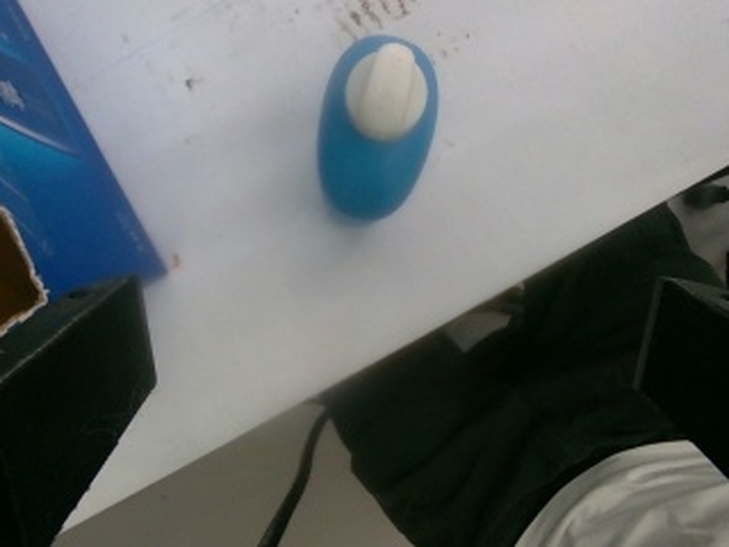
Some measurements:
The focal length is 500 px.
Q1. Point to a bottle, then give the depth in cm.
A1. (377, 126), 19.8 cm

